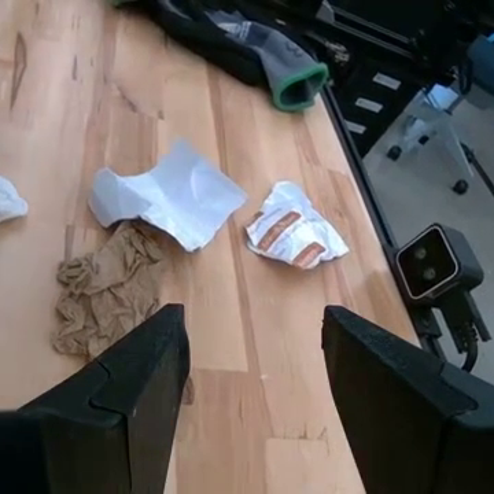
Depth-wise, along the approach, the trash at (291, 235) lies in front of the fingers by 0.196 meters.
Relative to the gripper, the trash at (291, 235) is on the right.
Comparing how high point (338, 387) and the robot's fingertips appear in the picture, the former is lower.
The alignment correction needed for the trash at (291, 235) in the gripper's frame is 0.040 meters right and 0.039 meters down.
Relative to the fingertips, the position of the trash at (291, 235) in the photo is higher.
